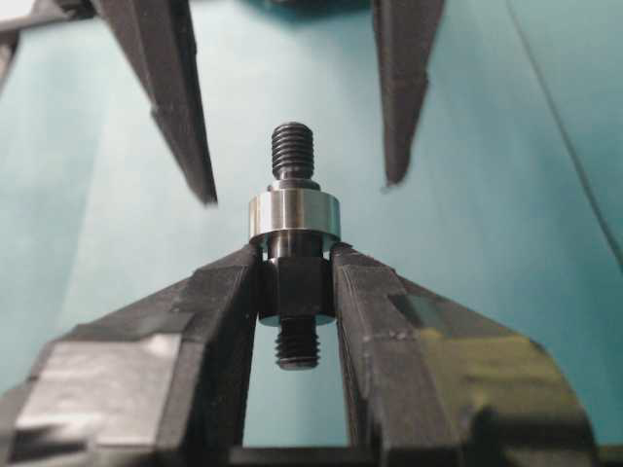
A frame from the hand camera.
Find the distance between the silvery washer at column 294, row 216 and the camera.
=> 16.0 centimeters
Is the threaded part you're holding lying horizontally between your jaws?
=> No, it's upright.
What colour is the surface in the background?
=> The background surface is a blue-green teal.
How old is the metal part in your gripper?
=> I can't tell its age from a photo.
